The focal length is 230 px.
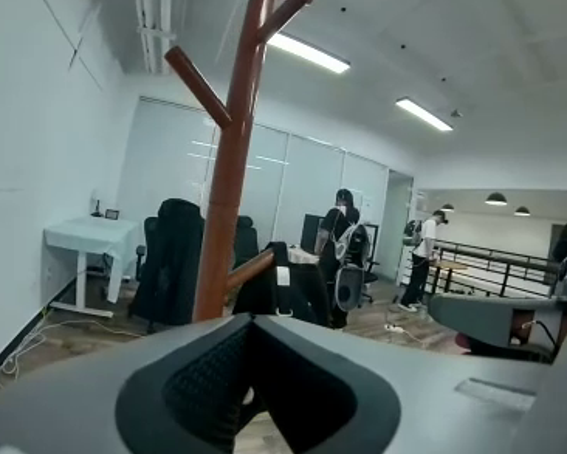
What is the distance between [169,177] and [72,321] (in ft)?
6.603

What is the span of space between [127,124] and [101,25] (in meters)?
1.313

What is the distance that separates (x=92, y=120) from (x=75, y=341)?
6.768 feet

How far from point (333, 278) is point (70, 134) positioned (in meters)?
2.922

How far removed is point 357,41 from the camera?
8.361ft

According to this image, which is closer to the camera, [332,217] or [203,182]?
[332,217]

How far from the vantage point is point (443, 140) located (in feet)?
14.349

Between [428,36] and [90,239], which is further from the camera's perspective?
[428,36]

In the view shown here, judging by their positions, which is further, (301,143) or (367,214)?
(367,214)

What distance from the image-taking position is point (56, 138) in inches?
47.27

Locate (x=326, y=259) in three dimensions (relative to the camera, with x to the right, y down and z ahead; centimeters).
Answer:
(47.8, 36.6, 262.8)

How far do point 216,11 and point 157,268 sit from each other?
3.147 meters

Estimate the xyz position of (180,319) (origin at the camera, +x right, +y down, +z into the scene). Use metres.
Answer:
(-0.807, 0.767, 1.717)

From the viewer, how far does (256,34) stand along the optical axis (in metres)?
0.205

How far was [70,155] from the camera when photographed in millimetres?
1487

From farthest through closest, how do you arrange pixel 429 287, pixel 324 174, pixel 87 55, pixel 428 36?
pixel 429 287, pixel 324 174, pixel 428 36, pixel 87 55

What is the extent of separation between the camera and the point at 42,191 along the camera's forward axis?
1174mm

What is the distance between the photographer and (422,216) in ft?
16.714

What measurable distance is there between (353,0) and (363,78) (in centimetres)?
155.0

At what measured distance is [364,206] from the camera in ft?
14.145

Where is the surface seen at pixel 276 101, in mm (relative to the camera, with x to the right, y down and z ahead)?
(-72, -1889, 3221)

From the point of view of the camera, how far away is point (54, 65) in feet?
2.898

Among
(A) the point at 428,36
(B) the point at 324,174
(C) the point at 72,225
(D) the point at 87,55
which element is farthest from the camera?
(B) the point at 324,174
